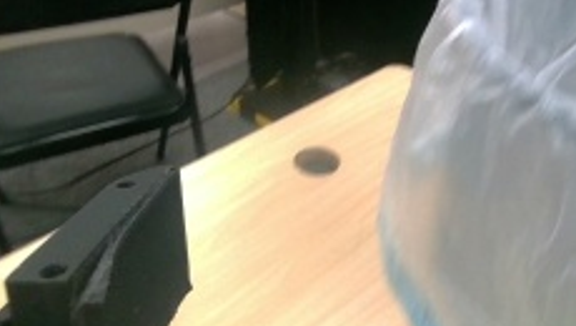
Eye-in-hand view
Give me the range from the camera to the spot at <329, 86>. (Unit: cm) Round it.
approx. 186 cm
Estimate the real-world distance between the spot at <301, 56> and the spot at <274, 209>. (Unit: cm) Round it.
approx. 126 cm
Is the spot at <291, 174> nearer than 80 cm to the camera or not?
yes
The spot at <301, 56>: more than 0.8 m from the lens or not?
yes
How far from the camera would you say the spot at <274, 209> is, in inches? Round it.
approx. 21 in
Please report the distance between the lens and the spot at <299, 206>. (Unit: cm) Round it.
approx. 53 cm
